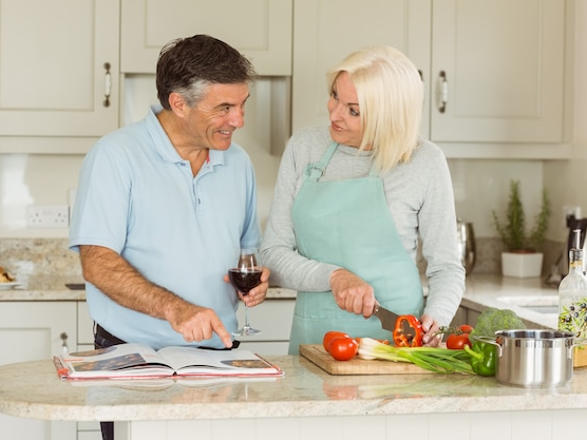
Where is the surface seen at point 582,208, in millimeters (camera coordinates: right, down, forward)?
(1146, -46, 3974)

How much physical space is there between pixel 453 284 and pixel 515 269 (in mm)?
1838

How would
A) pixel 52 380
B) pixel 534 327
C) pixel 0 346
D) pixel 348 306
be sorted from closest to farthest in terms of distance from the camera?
1. pixel 52 380
2. pixel 348 306
3. pixel 534 327
4. pixel 0 346

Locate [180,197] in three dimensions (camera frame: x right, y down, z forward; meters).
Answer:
(-0.27, -0.05, 2.41)

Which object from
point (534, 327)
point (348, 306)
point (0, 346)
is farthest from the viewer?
point (0, 346)

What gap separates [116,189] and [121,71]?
4.88 feet

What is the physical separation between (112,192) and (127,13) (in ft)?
5.14

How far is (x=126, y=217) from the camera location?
92.0 inches

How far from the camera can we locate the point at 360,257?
252 centimetres

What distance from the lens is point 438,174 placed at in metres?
2.49

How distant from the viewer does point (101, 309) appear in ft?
7.83

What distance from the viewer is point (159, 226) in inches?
93.9

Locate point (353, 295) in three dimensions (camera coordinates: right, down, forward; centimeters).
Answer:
(13, 17, 227)

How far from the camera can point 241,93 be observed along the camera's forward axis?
94.8 inches

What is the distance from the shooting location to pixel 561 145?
4023 millimetres

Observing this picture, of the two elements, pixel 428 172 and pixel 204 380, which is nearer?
pixel 204 380

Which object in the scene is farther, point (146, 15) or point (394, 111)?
point (146, 15)

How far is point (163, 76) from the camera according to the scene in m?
2.42

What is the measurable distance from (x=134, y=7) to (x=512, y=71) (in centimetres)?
148

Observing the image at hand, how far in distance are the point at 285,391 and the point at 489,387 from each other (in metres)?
0.39

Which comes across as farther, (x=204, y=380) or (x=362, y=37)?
(x=362, y=37)

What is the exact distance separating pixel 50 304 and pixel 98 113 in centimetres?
73

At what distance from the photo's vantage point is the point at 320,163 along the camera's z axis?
2.54 metres
